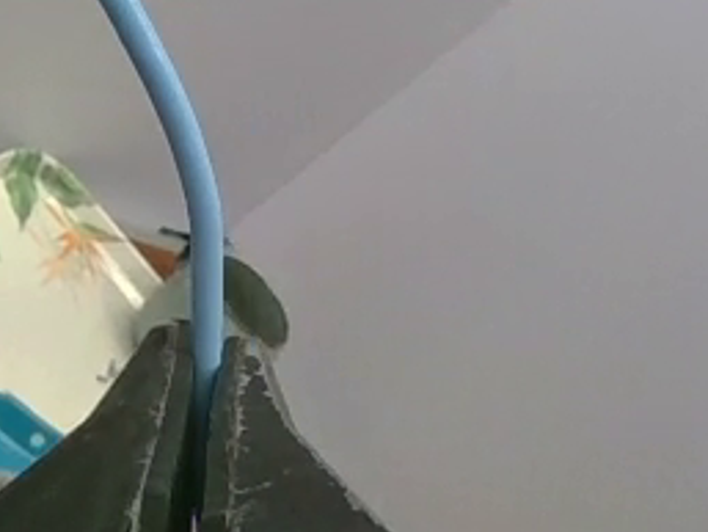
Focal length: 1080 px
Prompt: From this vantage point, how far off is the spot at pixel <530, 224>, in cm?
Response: 81.9 cm

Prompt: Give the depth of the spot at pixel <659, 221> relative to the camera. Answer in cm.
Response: 76.3 cm

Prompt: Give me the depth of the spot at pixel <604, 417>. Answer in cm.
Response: 76.0 cm

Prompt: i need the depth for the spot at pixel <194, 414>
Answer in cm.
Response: 11.6 cm

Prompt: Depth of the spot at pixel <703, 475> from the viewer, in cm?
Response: 71.6 cm

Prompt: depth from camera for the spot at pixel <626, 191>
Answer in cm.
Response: 78.1 cm

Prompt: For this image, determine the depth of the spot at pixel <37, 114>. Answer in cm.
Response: 76.5 cm

